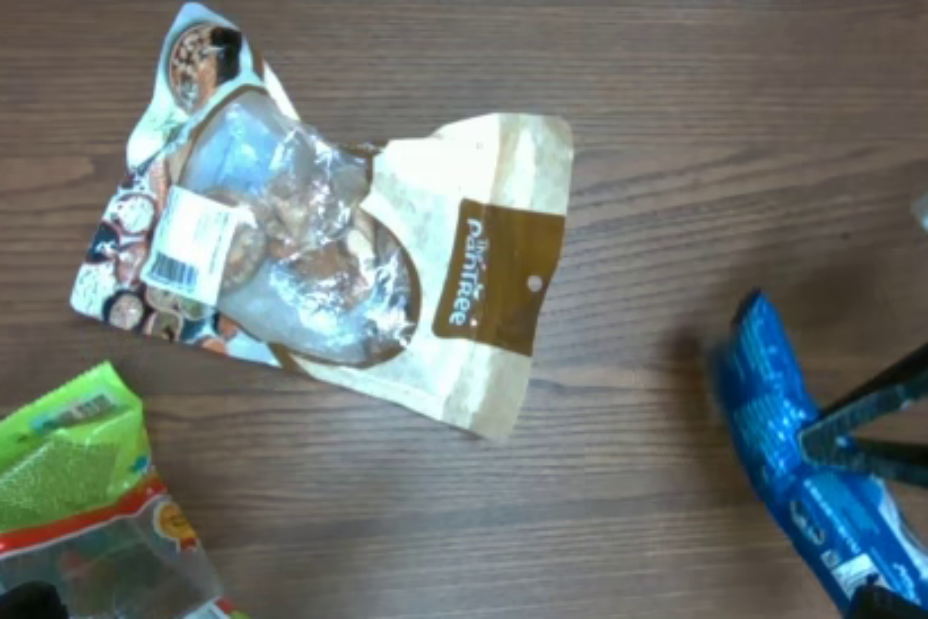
<question>Looking at the gripper camera image, is the white barcode label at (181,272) wider than 50 mm?
A: Yes B: No</question>
<answer>B</answer>
<question>How do I get the white barcode label at (181,272) to the location of the snack bag at (337,263)? Answer in camera directions: left/right, up/down, forward/back.
A: left by 72 mm, up by 6 mm, forward by 12 mm B: right by 72 mm, up by 6 mm, forward by 12 mm</question>
<answer>B</answer>
